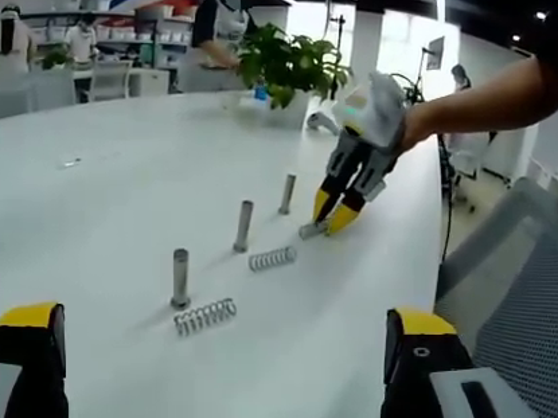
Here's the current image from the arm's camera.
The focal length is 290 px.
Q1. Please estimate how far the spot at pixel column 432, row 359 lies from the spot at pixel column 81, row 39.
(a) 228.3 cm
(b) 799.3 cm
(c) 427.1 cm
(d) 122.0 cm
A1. (c) 427.1 cm

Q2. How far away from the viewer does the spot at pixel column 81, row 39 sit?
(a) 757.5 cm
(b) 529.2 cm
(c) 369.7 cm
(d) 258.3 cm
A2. (d) 258.3 cm

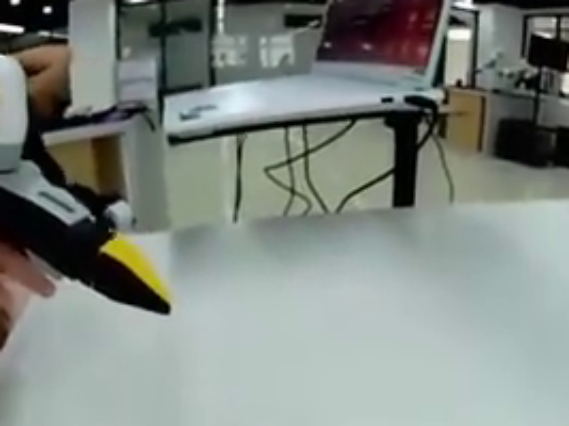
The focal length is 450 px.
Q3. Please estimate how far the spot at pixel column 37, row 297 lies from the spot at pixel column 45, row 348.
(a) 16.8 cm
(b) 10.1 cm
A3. (b) 10.1 cm

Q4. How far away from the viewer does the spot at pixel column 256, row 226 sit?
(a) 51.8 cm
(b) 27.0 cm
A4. (a) 51.8 cm

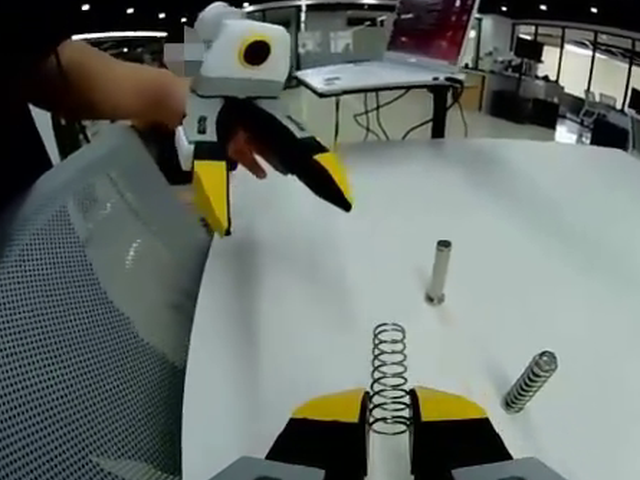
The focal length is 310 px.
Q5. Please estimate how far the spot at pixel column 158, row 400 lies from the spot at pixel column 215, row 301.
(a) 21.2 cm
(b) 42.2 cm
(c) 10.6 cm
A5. (c) 10.6 cm

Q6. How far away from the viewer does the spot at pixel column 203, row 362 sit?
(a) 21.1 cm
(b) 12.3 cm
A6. (a) 21.1 cm

